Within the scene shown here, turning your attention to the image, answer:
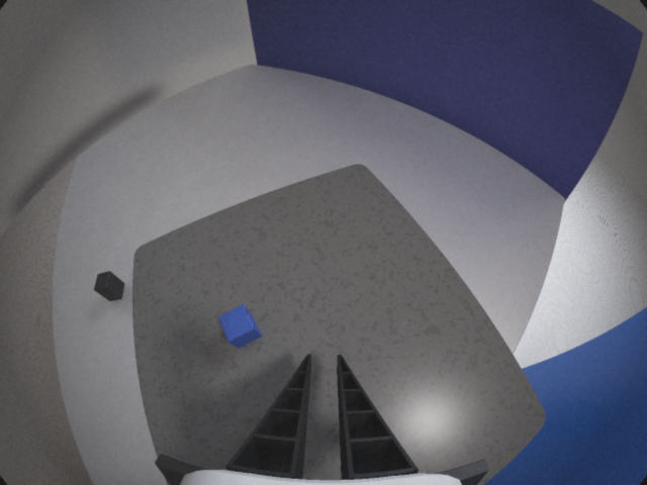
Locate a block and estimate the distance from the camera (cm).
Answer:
(109, 286), 19.9 cm

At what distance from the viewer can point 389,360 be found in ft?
0.582

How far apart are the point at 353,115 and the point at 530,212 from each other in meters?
0.342

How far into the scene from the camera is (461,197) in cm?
28.1

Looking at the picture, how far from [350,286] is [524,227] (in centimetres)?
24.5

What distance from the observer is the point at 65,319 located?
0.195 m

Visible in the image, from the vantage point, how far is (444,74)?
14.33 inches

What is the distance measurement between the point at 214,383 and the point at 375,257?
0.186m

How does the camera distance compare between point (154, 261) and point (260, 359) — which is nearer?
point (260, 359)

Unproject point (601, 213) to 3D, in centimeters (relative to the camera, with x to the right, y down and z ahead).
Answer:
(247.6, -25.7, 118.9)

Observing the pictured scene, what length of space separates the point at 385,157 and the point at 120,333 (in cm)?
40.4

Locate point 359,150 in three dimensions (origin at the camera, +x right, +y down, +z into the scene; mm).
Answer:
(53, -136, 345)

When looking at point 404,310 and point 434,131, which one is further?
point 434,131

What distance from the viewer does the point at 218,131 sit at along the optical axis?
1.372 feet

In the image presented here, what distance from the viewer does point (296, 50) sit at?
0.611 metres

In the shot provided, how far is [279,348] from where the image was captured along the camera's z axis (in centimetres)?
18.8

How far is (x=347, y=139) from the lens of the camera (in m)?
0.364
